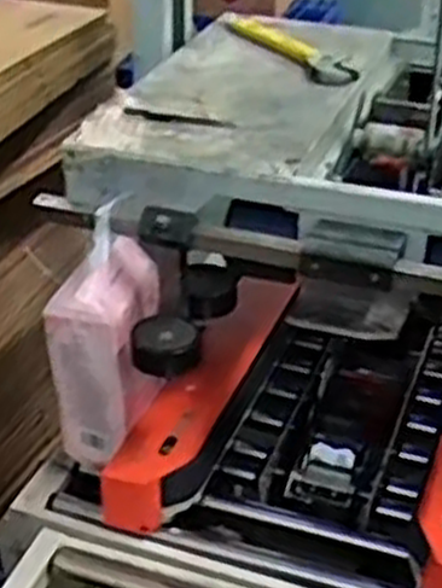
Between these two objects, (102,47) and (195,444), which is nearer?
(195,444)

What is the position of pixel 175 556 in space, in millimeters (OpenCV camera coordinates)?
(-53, 304, 1059)

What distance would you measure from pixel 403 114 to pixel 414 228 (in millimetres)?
220

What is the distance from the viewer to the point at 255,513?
3.721 ft

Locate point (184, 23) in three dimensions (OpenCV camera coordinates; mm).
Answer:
(-49, -356, 1313)

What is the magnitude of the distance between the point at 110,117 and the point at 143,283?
0.19 meters

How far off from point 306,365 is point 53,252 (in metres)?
0.45

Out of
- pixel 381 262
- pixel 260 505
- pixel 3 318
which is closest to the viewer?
pixel 381 262

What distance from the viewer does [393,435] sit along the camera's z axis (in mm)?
1256

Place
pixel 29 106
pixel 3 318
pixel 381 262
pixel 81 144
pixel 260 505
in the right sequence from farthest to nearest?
pixel 3 318, pixel 29 106, pixel 260 505, pixel 81 144, pixel 381 262

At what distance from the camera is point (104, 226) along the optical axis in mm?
991

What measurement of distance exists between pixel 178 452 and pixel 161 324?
0.17m

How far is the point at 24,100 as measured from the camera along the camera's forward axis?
1.26 meters

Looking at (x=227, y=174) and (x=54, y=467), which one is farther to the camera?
(x=54, y=467)

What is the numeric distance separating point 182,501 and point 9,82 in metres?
0.56

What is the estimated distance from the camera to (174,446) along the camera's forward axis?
1.09 m

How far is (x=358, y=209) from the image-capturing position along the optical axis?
96.1 cm

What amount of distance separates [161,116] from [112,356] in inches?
11.12

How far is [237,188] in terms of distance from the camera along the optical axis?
996 millimetres

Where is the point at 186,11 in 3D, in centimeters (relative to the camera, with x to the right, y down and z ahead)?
(-4.6, -37.3, 131.6)

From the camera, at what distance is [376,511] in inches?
45.57

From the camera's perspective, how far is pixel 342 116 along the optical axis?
1123 millimetres

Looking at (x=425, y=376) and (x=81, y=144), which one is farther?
(x=425, y=376)
